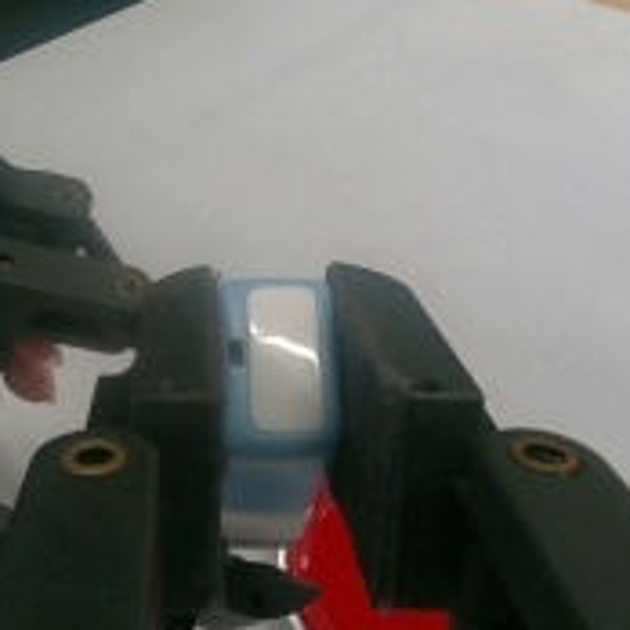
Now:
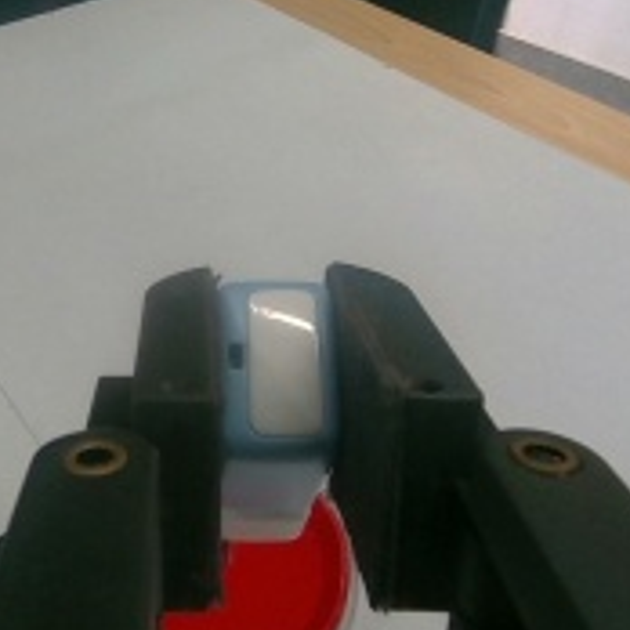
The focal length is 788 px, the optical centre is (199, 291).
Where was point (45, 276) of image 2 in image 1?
[207, 258]
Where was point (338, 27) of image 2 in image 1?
out of view
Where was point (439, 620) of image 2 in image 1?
out of view
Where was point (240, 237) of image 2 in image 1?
[414, 197]
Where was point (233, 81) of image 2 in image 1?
[381, 31]
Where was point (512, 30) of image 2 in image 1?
out of view
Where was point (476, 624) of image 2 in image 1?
on the gripper
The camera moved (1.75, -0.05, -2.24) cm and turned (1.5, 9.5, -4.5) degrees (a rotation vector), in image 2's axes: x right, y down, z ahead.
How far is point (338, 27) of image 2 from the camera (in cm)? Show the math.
In image 1: out of view, so can't triangulate
Estimated depth ≈ 55.0 cm
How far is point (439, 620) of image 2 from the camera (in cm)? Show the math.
In image 1: out of view, so can't triangulate
Estimated depth ≈ 21.6 cm
